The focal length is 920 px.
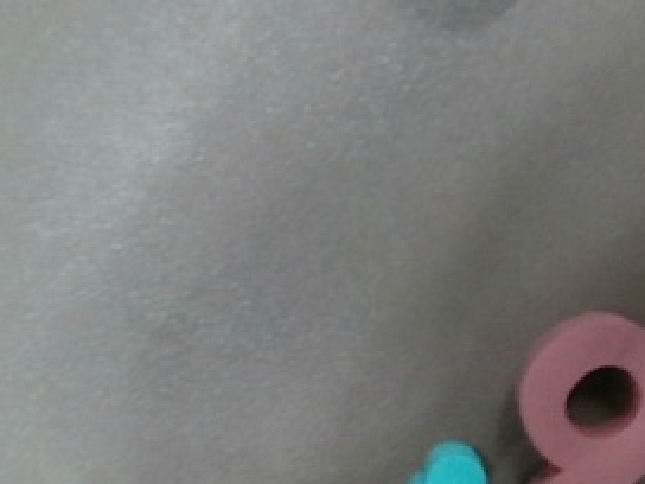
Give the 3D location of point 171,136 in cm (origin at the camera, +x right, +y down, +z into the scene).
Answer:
(-2.3, -1.7, 14.7)

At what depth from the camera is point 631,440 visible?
13.5 centimetres

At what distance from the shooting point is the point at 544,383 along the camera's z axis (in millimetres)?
136

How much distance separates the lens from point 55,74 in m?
0.15

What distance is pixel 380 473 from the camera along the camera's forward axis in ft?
0.48

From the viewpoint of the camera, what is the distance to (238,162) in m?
0.15

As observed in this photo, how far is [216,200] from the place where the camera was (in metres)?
0.15

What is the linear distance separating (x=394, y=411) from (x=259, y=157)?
0.04m

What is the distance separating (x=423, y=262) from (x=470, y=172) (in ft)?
0.05

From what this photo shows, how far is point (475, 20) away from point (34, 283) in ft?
0.26

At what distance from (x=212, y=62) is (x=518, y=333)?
6.4 centimetres

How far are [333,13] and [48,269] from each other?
0.197ft

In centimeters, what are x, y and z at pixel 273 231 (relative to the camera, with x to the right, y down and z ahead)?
(-0.7, -0.2, 14.6)

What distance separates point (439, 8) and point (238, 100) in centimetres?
3.5

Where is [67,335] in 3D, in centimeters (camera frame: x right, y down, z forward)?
(-4.0, 1.5, 15.0)

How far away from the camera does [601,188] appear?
140mm

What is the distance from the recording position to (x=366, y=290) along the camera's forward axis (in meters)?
0.14

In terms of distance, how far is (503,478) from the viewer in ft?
0.47
